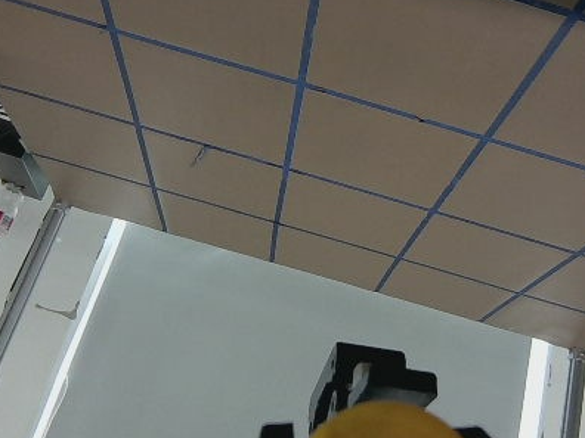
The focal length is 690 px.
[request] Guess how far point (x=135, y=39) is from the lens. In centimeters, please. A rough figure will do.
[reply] 86 centimeters
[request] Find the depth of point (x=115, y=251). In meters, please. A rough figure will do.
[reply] 2.18 meters
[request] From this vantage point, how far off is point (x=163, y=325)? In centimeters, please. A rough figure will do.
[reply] 209 centimeters
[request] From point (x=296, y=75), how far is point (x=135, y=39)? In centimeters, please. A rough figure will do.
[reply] 21 centimeters
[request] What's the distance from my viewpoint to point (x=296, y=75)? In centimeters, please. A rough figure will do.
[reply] 83 centimeters
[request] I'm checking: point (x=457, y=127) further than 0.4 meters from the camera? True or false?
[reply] true
